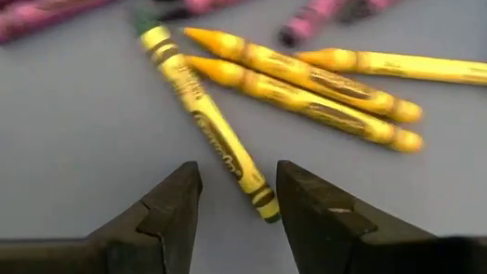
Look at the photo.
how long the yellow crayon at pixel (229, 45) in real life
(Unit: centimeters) 10 centimeters
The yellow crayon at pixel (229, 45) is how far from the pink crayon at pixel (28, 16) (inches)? 3 inches
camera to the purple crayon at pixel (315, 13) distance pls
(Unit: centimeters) 11 centimeters
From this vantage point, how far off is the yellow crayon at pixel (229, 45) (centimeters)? 11 centimeters
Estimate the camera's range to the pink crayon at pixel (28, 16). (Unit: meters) 0.10 meters
